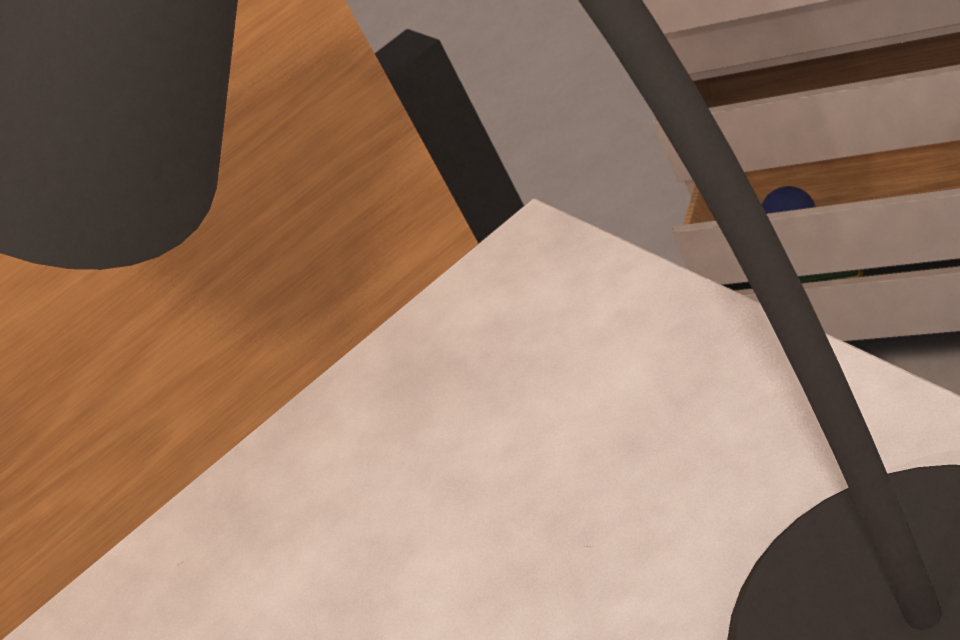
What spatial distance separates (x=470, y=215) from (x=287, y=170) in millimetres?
1027

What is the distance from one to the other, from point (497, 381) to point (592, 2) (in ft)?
1.184

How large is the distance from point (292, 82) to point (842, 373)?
19.79 inches

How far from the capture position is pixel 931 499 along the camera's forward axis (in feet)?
1.651

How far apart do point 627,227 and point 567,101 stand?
411mm

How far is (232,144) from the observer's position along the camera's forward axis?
32.64 inches

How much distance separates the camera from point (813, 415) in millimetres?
580

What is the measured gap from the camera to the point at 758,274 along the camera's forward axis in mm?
377

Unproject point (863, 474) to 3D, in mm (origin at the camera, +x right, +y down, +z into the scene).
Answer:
(111, 45, 423)

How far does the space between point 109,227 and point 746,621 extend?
26.0 centimetres

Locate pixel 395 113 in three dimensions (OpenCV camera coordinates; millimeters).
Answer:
(-51, -125, 881)

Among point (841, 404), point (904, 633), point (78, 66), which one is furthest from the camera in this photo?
point (904, 633)

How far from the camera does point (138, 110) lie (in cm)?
34.6

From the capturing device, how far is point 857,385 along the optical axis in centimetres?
58.2

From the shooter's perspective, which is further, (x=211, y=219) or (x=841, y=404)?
(x=211, y=219)

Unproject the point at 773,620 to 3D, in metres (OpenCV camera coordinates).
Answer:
(0.100, 0.102, 0.494)

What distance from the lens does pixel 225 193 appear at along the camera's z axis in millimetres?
837

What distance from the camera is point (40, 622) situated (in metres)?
0.688

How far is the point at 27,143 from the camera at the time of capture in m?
0.343

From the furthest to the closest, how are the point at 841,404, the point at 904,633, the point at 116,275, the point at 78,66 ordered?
the point at 116,275, the point at 904,633, the point at 841,404, the point at 78,66

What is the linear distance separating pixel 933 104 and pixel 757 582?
3.830 ft

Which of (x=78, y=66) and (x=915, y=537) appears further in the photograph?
(x=915, y=537)
